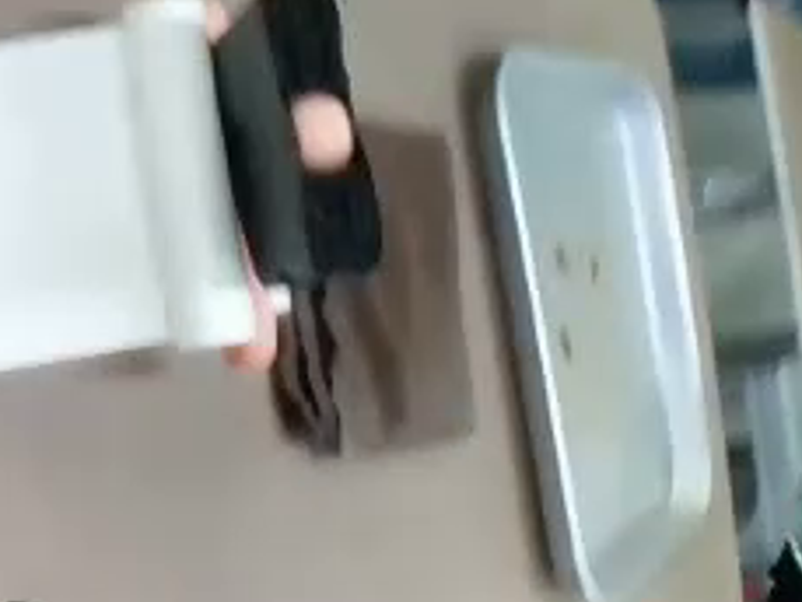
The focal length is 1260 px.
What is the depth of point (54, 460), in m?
0.429
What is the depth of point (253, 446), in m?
0.529
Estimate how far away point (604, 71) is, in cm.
91.8
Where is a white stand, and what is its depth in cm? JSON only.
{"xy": [57, 222], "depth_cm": 38.2}
